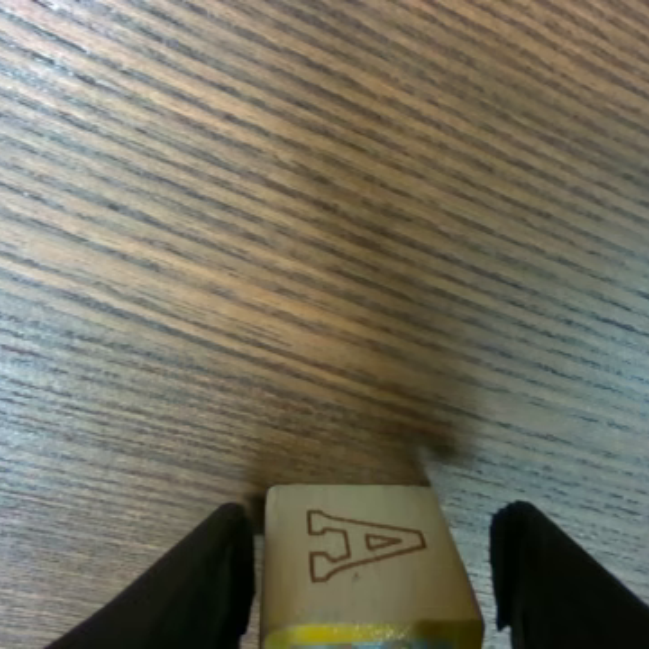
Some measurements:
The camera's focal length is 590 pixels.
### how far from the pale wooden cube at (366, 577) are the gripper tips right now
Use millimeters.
14 millimeters

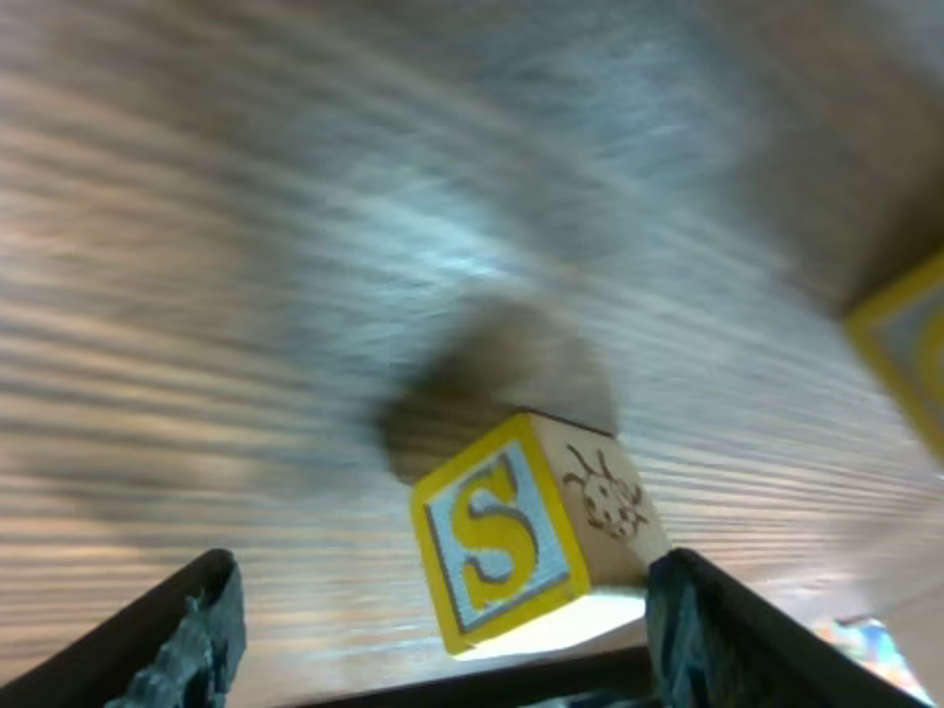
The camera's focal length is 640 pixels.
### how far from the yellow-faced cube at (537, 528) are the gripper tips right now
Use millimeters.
16 millimeters

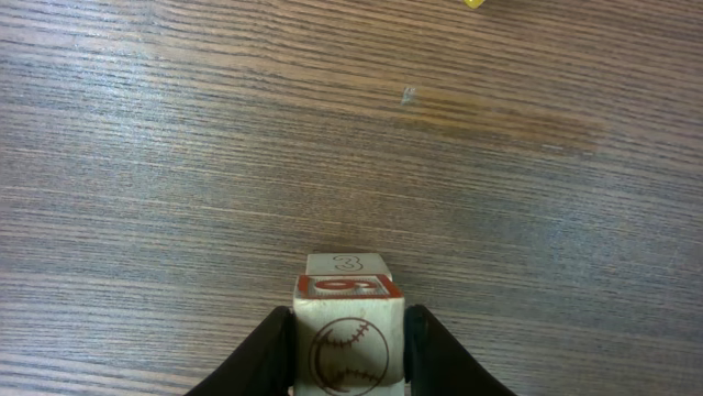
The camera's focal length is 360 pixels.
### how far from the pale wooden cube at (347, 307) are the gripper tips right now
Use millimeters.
7 millimeters

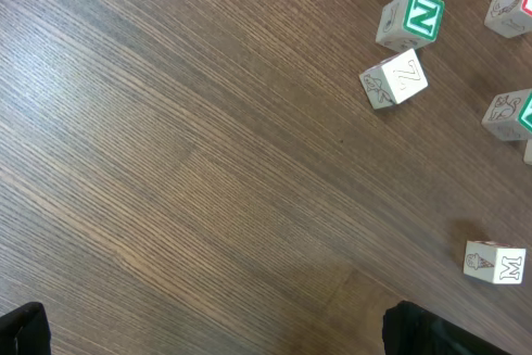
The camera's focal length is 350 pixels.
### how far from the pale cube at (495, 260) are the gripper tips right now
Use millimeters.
293 millimeters

